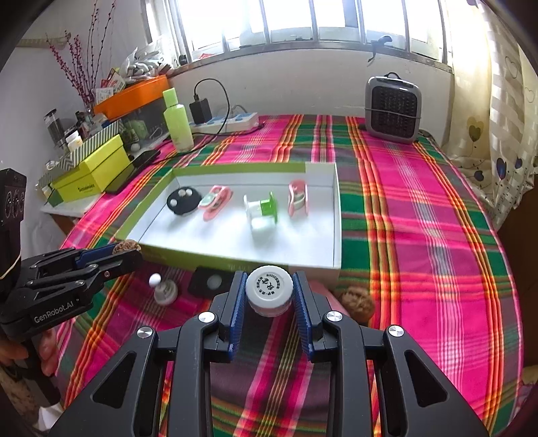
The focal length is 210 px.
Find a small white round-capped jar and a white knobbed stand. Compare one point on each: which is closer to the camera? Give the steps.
Small white round-capped jar: at (269, 294), depth ≈ 10.6 cm
White knobbed stand: at (165, 289), depth ≈ 16.6 cm
Comparison: 10.6 < 16.6
Closer: small white round-capped jar
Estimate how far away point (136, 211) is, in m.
0.227
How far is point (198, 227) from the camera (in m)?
0.237
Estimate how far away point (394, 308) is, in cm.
13.8
